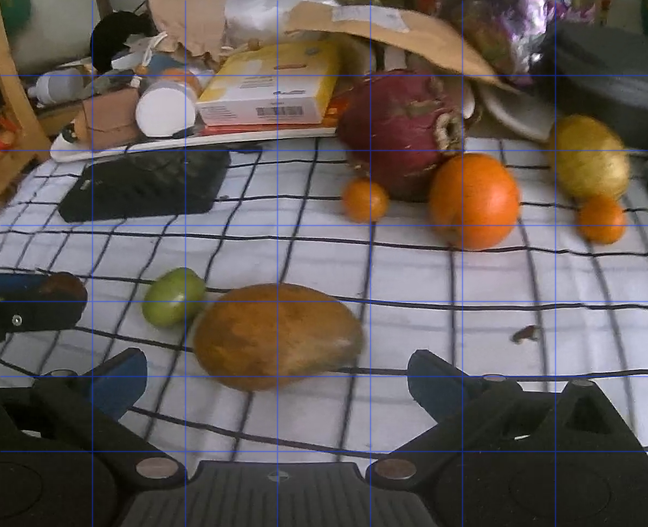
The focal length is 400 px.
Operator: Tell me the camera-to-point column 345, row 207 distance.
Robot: 24.5 cm
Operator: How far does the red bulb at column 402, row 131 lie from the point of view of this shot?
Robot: 20.6 cm
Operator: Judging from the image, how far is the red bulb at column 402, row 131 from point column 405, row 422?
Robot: 14.5 cm
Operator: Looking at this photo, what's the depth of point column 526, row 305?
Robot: 19.4 cm
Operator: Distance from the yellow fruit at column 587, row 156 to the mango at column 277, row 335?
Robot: 21.0 cm
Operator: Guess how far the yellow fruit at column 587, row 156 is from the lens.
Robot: 20.5 cm
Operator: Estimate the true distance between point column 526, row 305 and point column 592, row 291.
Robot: 4.4 cm
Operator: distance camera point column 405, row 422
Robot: 16.7 cm
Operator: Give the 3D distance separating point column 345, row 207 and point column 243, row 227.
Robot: 6.7 cm
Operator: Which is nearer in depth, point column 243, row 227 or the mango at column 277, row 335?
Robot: the mango at column 277, row 335
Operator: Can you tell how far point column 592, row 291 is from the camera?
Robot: 19.1 cm
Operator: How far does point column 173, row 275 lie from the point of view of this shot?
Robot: 21.0 cm
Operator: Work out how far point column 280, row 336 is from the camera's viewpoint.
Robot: 16.6 cm
